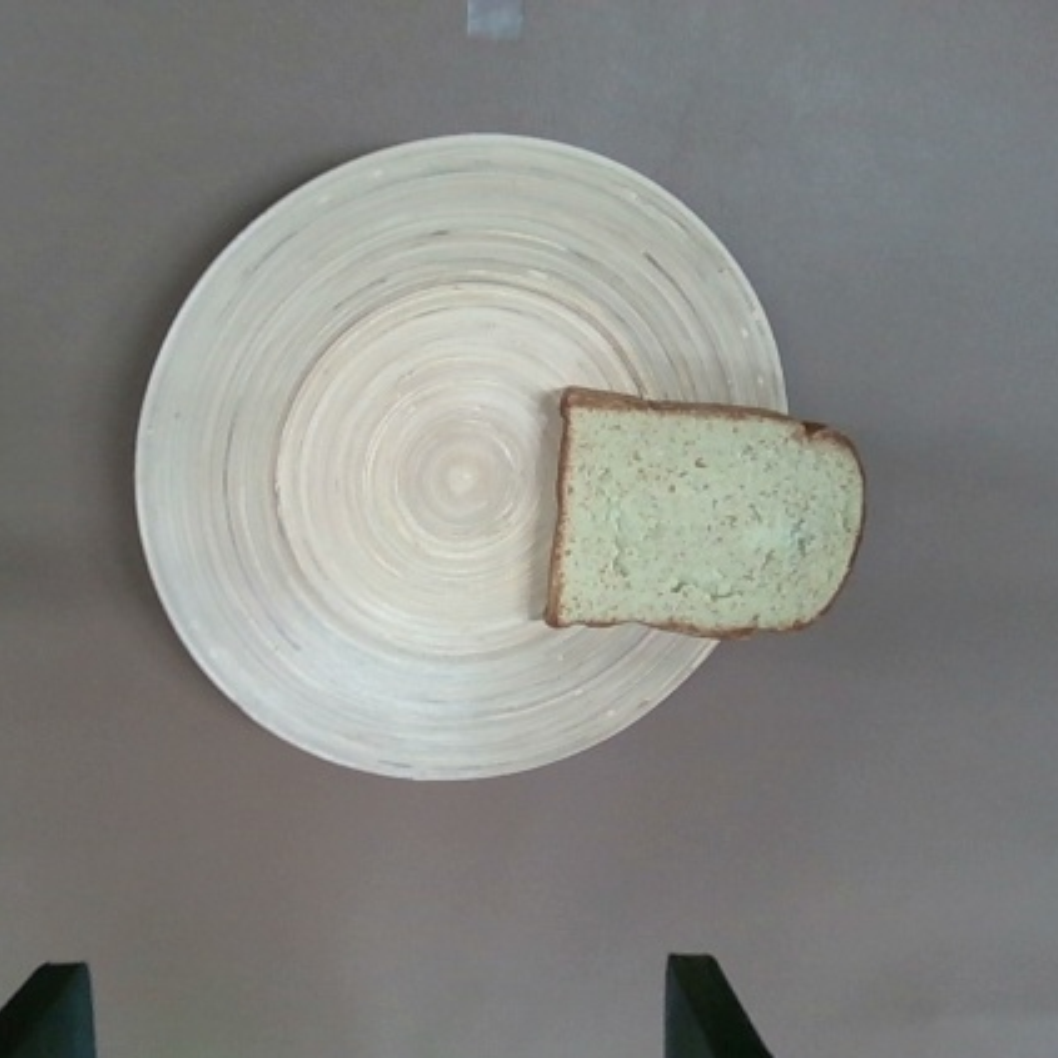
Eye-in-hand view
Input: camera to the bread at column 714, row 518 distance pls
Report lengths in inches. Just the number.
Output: 17.9
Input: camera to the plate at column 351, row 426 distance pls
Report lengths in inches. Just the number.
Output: 17.7
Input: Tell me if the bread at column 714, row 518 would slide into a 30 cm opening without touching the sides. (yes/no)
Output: Yes.
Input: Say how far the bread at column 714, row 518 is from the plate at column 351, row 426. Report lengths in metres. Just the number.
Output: 0.175
